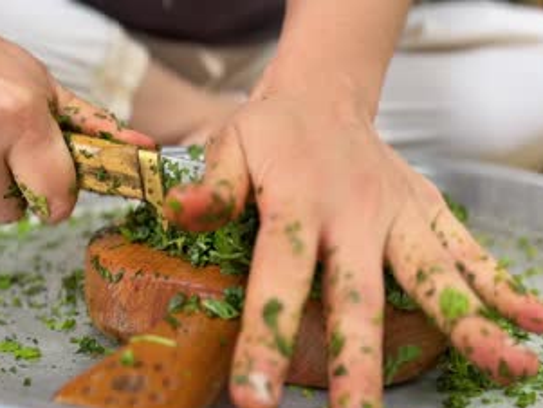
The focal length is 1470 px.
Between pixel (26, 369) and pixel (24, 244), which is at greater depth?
pixel (24, 244)
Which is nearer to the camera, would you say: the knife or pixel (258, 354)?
pixel (258, 354)
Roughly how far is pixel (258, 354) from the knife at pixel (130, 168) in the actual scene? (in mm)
135
